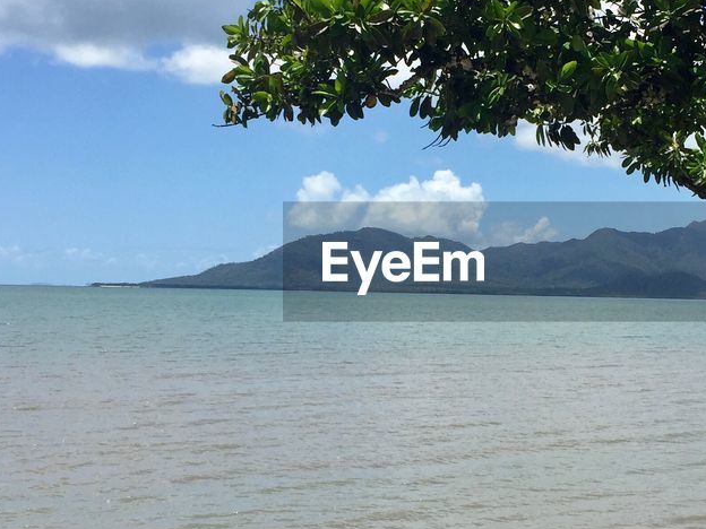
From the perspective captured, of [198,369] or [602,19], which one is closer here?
[602,19]

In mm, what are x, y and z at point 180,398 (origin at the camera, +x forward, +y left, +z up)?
(32054, 4959, -3914)

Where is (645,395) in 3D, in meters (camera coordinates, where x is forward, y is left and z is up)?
(32.89, -9.27, -4.16)

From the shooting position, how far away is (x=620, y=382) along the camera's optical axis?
37235mm

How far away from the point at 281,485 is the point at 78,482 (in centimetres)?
354

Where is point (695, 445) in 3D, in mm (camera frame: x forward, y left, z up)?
(22539, -7480, -3990)

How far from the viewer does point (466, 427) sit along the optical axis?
2558cm

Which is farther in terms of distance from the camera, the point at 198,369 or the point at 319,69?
the point at 198,369

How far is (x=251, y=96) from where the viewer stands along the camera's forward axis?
6237mm

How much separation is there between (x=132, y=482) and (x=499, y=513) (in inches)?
264

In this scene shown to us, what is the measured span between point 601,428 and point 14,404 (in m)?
16.3

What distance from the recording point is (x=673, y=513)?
16.5 m

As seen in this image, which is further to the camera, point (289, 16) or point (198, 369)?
point (198, 369)

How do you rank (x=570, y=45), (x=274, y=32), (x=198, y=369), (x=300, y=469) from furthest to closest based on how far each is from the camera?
(x=198, y=369) > (x=300, y=469) > (x=274, y=32) > (x=570, y=45)

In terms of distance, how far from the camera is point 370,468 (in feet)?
66.7

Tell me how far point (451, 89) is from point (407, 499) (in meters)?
12.9

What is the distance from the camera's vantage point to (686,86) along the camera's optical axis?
518cm

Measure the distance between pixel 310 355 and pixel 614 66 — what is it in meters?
46.7

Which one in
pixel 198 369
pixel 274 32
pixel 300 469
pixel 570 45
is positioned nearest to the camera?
pixel 570 45

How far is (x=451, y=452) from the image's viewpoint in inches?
869

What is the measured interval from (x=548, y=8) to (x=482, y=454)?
56.9ft

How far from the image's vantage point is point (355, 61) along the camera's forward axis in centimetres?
563

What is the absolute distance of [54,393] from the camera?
33.6 metres
